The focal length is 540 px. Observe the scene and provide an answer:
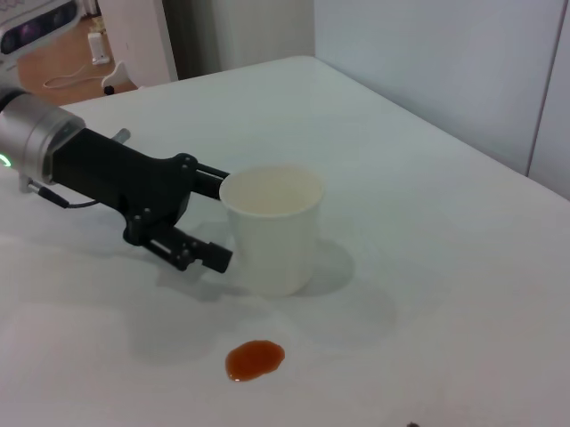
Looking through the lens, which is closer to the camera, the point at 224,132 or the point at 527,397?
the point at 527,397

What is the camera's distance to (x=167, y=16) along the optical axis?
194.6 centimetres

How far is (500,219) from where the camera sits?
0.474 metres

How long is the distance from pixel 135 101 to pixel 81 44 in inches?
115.15

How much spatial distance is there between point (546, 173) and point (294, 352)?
12.64 inches

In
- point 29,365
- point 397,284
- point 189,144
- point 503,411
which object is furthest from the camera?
point 189,144

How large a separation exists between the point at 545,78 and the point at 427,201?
0.498ft

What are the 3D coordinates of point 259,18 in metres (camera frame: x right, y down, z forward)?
(-0.077, -0.481, 1.324)

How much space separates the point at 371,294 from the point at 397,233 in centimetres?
8.1

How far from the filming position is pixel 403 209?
0.493 meters

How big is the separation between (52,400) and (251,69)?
58.3 cm

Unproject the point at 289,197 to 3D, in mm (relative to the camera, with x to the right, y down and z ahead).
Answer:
(-2, -13, 400)

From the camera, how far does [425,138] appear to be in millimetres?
604

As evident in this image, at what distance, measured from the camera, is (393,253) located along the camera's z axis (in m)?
0.442

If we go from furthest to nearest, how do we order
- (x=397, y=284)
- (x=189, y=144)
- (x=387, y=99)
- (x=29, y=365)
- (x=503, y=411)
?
1. (x=387, y=99)
2. (x=189, y=144)
3. (x=397, y=284)
4. (x=29, y=365)
5. (x=503, y=411)

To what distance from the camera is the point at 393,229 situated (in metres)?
0.470

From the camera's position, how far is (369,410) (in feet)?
1.060

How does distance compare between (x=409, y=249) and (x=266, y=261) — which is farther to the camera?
(x=409, y=249)

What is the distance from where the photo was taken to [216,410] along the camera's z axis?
32.8 cm

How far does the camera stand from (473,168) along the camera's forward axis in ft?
1.792

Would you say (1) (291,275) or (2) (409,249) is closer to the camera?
(1) (291,275)

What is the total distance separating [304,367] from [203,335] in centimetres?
7.6

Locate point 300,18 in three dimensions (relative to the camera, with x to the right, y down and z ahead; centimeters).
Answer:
(2.0, -41.5, 114.2)
